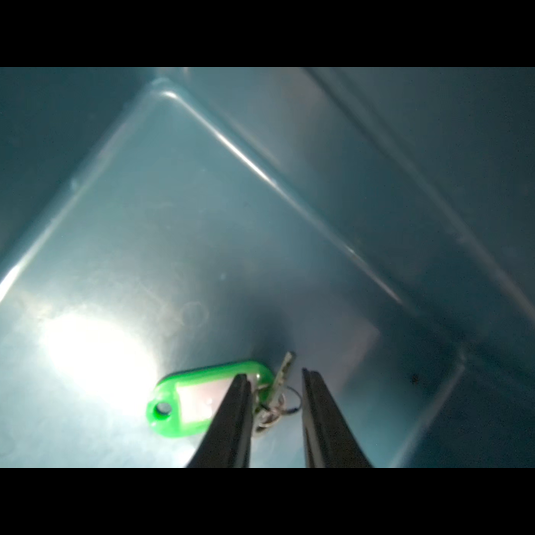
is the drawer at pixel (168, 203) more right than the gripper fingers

No.

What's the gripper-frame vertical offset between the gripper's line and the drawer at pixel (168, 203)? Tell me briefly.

Approximately 5.5 centimeters up.

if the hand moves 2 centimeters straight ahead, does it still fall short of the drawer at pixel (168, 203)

Yes.

